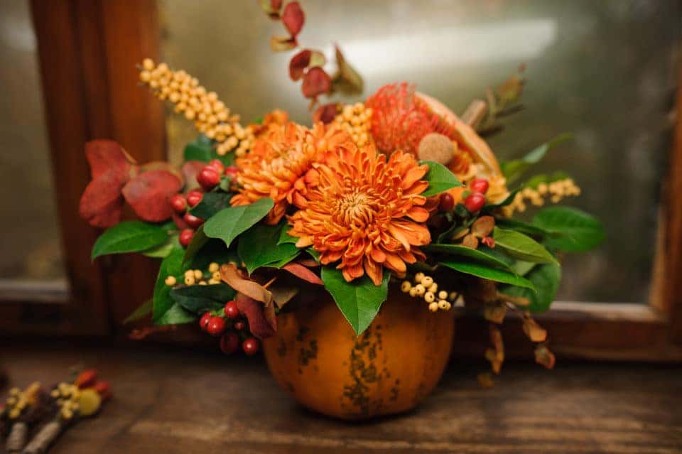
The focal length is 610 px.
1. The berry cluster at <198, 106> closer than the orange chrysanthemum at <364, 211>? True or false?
false
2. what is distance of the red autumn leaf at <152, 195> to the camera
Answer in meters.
0.558 m
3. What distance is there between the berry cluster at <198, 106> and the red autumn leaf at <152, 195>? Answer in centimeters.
9.2 cm
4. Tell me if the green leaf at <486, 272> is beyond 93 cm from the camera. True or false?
false
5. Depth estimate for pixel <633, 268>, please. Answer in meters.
0.769 m
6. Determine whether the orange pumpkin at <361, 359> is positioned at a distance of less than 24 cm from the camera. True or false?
false
